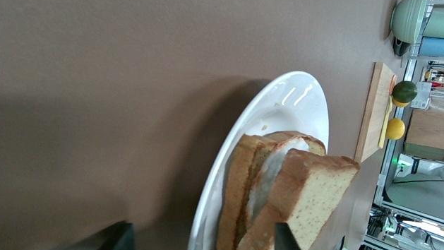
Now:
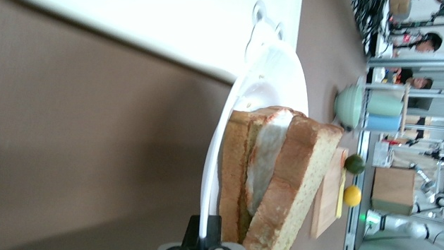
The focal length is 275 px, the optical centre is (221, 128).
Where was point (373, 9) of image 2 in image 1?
out of view
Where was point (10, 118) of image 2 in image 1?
out of view
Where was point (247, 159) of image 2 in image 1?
moved
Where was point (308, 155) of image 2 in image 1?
moved
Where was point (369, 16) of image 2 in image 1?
out of view
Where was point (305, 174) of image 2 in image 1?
moved
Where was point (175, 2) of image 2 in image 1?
out of view
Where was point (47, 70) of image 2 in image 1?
out of view
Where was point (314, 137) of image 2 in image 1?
moved
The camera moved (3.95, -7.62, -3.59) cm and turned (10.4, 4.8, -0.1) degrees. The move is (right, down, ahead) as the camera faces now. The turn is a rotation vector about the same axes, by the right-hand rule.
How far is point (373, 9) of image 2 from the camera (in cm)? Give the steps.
Same point in image 1: out of view, so can't triangulate
Estimated depth ≈ 102.8 cm
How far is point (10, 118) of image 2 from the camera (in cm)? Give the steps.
Same point in image 1: out of view, so can't triangulate
Estimated depth ≈ 13.1 cm
